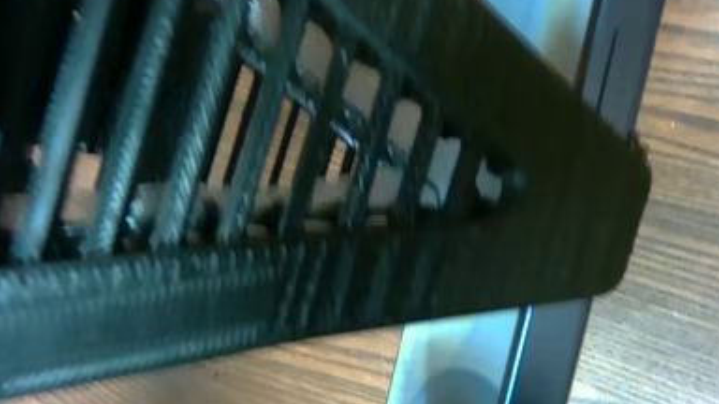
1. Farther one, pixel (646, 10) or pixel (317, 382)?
Pixel (317, 382).
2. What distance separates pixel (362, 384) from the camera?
Around 327mm.
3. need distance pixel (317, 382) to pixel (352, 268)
Around 312mm.
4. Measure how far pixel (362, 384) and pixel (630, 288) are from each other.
Around 153mm.
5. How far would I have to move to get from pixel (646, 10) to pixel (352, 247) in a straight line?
Around 44mm.
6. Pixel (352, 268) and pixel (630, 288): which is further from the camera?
Pixel (630, 288).
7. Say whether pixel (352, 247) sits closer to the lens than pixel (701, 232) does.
Yes.
